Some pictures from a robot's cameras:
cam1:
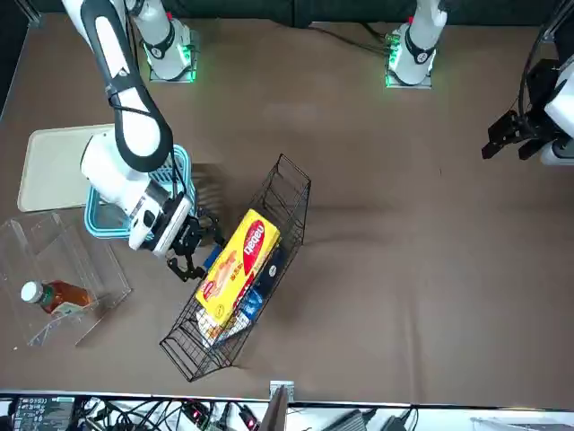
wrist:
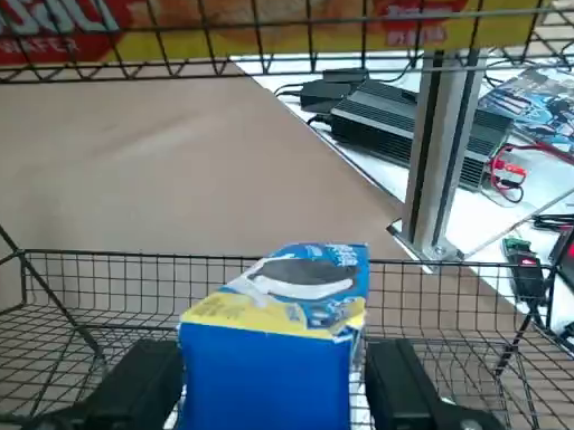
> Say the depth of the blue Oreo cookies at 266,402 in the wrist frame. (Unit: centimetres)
13.3
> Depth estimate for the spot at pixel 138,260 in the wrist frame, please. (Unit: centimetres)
54.5
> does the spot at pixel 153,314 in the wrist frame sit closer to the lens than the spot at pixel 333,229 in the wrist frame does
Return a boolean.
true
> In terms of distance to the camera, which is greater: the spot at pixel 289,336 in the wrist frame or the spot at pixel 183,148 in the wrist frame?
spot at pixel 183,148 in the wrist frame
